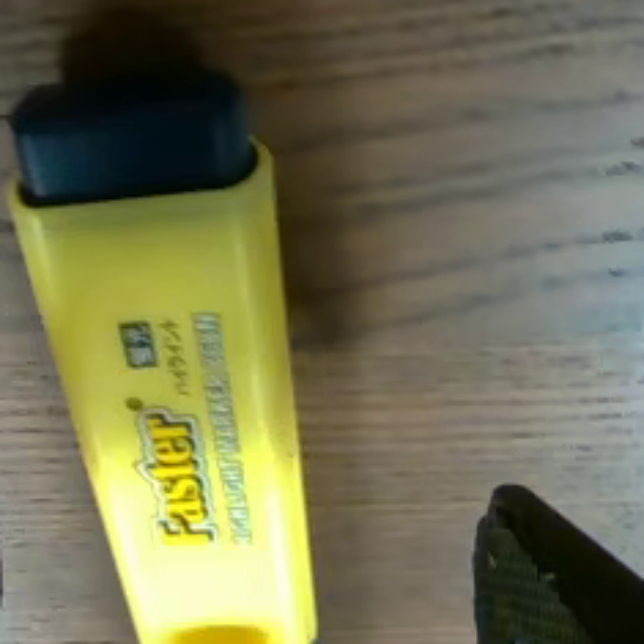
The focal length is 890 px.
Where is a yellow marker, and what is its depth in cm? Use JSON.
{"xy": [141, 201], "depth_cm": 7.9}
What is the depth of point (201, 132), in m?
0.08
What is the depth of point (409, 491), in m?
0.12
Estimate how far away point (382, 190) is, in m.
0.10
